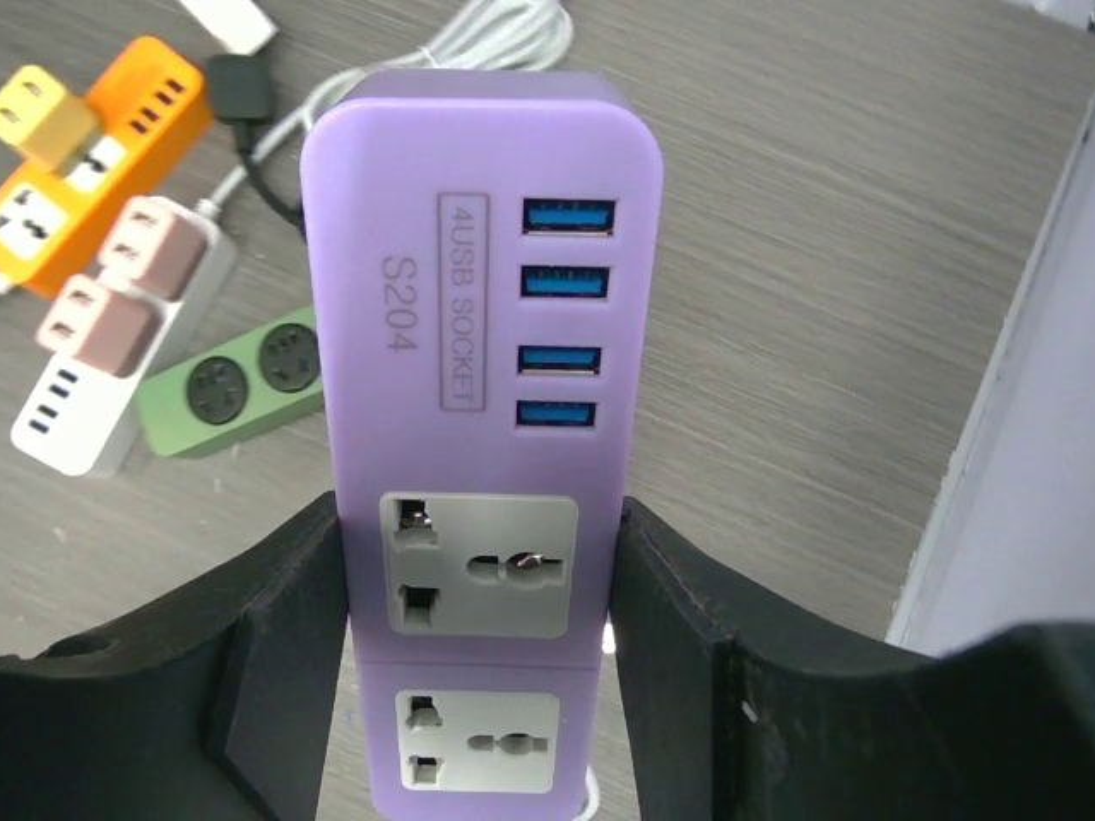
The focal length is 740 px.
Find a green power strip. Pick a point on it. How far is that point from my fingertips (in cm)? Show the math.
Where the fingertips would meet: at (477, 509), depth ~ 14.9 cm
Green power strip: at (242, 389), depth ~ 38.8 cm
Forward = object depth - fingertip depth = 38.8 - 14.9 = 23.9 cm
Right of the fingertips ~ -12.8 cm
Down from the fingertips ~ -3.4 cm
Distance = sqrt(forward**2 + right**2 + down**2) = sqrt(23.9**2 + (-12.8)**2 + (-3.4)**2) = 27.3 cm
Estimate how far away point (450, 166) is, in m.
0.095
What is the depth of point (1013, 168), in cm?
43.7
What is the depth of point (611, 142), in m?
0.094
